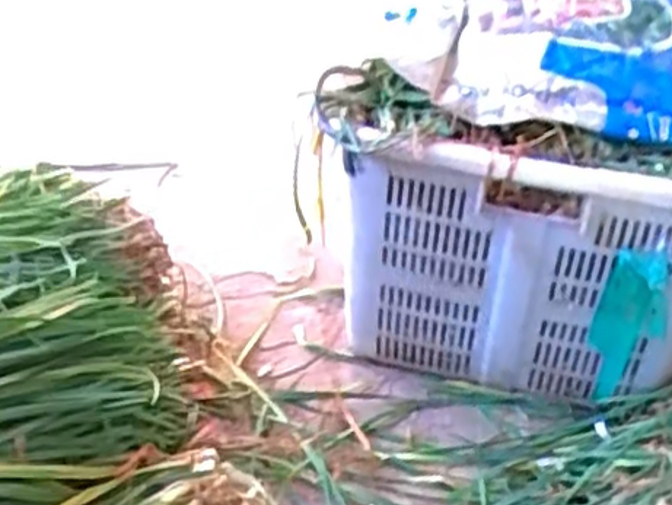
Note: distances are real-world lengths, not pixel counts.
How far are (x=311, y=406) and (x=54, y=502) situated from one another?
31.6 cm

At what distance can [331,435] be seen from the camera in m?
1.032

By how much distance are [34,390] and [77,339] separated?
0.246 ft

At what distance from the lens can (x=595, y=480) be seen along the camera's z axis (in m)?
0.912

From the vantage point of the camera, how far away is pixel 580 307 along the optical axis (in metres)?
0.974

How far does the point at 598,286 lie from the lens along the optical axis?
951 mm

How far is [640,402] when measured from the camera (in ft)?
3.326

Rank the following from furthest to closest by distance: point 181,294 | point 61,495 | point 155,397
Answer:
point 181,294, point 155,397, point 61,495

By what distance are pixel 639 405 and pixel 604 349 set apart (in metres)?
0.081

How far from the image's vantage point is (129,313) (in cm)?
96.8

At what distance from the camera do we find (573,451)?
0.986m

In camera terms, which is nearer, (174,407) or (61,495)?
(61,495)

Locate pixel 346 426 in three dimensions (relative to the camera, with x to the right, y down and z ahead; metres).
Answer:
(0.012, 0.195, 1.039)

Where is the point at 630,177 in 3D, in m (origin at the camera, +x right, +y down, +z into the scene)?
(0.282, -0.072, 0.884)

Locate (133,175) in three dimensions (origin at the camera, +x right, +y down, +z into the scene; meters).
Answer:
(-0.298, -0.113, 1.377)

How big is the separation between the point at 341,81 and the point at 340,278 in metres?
0.327

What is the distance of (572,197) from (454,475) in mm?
328

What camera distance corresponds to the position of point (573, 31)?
97.9 centimetres

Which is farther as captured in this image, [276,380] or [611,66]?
[276,380]

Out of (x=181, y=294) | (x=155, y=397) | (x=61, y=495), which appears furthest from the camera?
(x=181, y=294)

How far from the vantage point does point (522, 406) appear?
1084 millimetres

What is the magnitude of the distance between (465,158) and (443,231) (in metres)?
0.103
